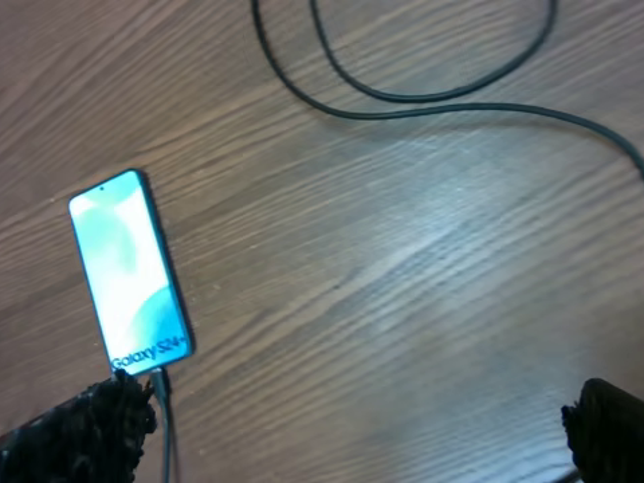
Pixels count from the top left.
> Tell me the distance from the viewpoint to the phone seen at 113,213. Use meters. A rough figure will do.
0.35 meters
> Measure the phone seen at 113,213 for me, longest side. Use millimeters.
157 millimeters
